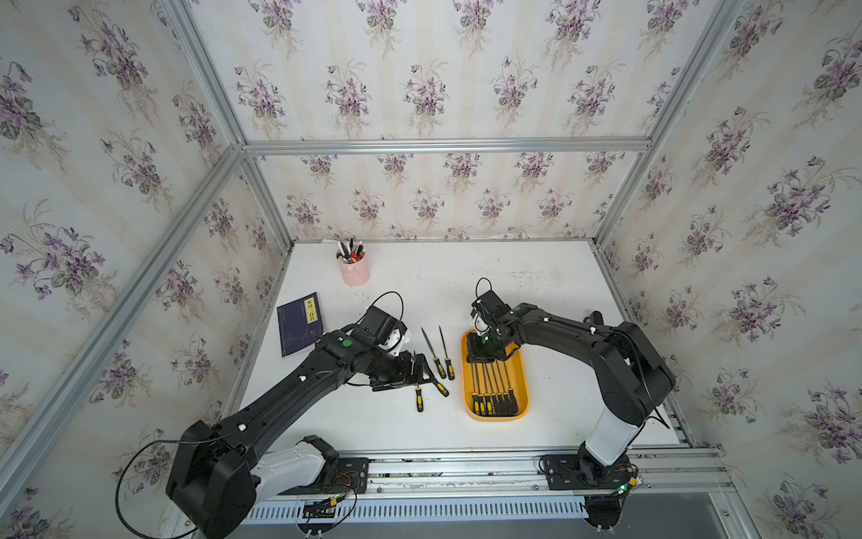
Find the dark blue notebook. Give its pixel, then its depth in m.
(300, 319), 1.003 m
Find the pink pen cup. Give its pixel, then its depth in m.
(357, 273), 1.035 m
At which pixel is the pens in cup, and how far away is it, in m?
(349, 253), 1.068 m
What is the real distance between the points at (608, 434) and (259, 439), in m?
0.564
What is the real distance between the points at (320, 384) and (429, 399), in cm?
42.2
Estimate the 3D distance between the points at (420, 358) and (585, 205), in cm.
84.6
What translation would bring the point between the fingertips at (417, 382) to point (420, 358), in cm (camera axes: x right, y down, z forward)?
1.0, -7.5, -6.6
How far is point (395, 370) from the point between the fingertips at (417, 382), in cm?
10.5
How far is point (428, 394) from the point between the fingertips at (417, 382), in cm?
12.5
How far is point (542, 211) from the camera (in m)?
1.194
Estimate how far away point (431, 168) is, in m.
1.050
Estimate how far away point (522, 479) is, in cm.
74.3
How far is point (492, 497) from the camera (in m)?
0.726
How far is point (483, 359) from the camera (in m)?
0.809
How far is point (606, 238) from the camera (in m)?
1.234
